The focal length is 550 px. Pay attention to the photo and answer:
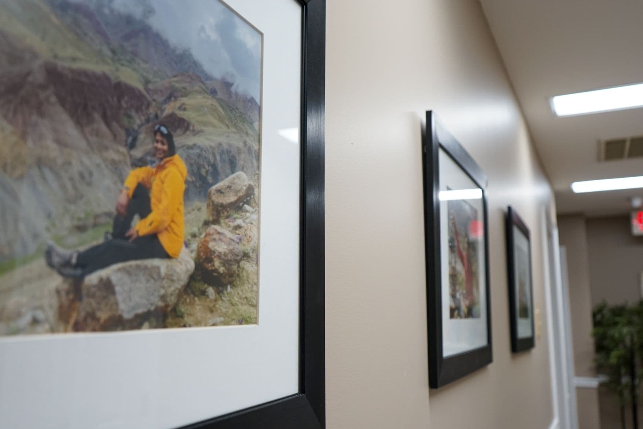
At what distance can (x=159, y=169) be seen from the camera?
44 cm

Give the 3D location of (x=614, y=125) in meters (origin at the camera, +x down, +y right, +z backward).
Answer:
(-0.54, 1.78, -3.32)

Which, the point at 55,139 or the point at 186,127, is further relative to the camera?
the point at 186,127

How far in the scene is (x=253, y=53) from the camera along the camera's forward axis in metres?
0.59

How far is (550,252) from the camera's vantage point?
15.2 feet

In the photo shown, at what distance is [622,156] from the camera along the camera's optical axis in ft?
12.8

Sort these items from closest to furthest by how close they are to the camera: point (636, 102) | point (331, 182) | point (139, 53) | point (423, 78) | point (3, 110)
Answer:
1. point (3, 110)
2. point (139, 53)
3. point (331, 182)
4. point (423, 78)
5. point (636, 102)

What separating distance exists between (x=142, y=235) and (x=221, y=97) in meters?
0.17

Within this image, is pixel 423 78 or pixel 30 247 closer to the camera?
pixel 30 247

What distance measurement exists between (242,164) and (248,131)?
1.5 inches

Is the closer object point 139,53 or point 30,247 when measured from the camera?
point 30,247

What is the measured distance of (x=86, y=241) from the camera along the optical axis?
375 millimetres

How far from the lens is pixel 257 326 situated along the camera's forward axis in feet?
1.84

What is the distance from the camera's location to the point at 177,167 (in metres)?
0.46

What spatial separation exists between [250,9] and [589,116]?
10.1ft

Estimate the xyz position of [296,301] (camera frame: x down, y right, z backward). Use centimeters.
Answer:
(10, -3, -64)

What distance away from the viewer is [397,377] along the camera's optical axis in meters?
0.96

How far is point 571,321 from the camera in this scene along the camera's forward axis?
5.92 metres

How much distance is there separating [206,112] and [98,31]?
0.42 feet

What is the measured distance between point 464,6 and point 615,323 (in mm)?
5055

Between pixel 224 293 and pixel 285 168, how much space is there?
18 centimetres

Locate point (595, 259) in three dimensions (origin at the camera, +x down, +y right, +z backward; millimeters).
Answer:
(535, 3224, -6408)

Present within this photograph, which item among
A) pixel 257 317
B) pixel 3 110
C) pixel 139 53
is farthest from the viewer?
pixel 257 317
